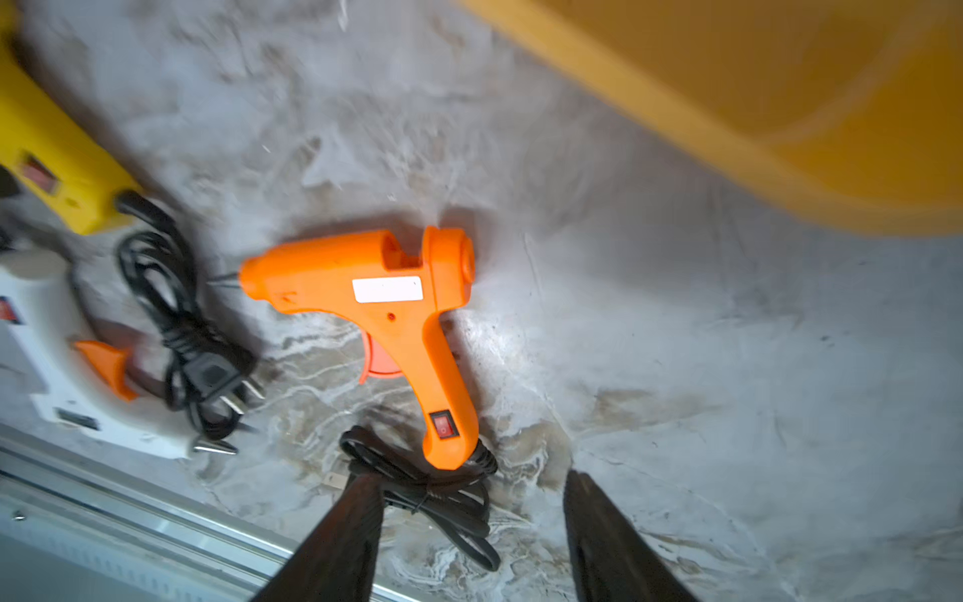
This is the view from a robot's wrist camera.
### Say whether the orange glue gun seen at (352, 277) is less than 20 cm from the pincer tips. Return a boolean.
true

